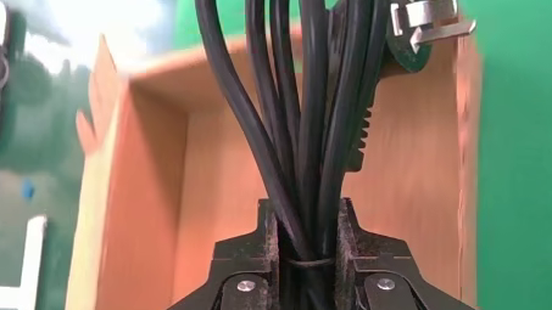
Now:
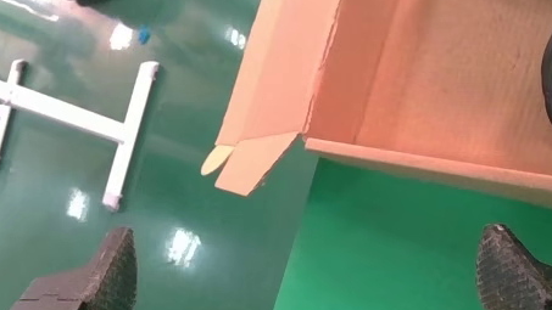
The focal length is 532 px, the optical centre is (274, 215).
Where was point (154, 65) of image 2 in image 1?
[42, 220]
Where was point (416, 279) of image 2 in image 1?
out of view
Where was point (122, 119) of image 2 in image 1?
[17, 283]
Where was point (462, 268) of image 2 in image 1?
out of view
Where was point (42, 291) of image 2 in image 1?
moved
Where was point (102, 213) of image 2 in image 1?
out of view
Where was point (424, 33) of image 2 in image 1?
out of view
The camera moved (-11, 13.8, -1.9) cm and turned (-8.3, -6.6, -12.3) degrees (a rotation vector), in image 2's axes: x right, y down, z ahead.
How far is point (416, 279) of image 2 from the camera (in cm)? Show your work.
Same point in image 1: out of view, so can't triangulate
Estimated depth ~ 32.1 cm
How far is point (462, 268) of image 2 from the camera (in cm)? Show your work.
Same point in image 1: out of view, so can't triangulate
Estimated depth ~ 30.3 cm
